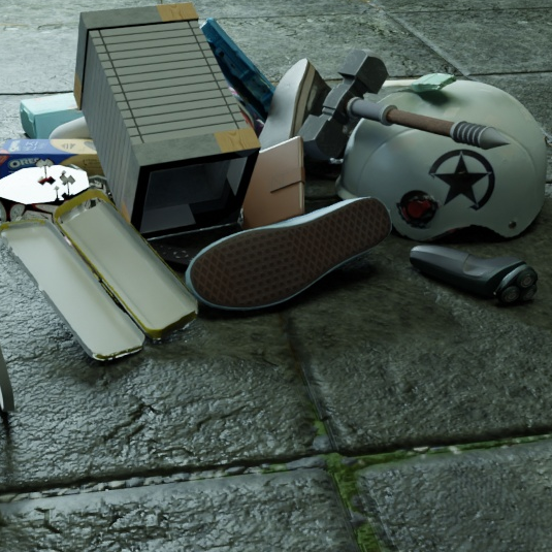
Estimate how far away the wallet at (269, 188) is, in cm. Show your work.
Opposite edges: (300, 137), (245, 228)
Physical span ~ 12.8 cm
Span in the image = sqrt((300 - 245)**2 + (228 - 137)**2) = 106 px
Focal length ~ 950 px
Distance = focal length * physical span / span in the image = 950 * 12.8 / 106 = 114.7 cm
